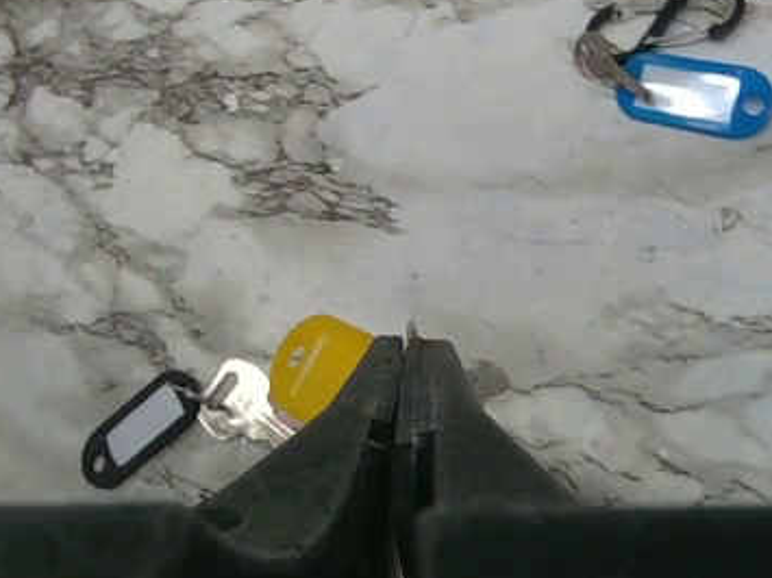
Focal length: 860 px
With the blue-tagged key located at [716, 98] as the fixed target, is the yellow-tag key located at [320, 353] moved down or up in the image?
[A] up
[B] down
[A] up
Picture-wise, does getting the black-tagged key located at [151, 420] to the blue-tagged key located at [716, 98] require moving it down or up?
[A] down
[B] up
[B] up
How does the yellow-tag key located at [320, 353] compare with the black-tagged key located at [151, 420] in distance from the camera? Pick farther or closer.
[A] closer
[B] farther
[A] closer
